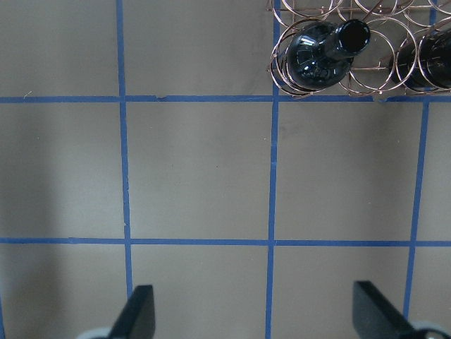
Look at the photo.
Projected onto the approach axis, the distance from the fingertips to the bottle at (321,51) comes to 17 centimeters.
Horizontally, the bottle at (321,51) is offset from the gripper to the right.
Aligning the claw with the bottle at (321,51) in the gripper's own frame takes 8 centimeters right and 16 centimeters up.
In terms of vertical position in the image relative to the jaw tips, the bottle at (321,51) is further up.
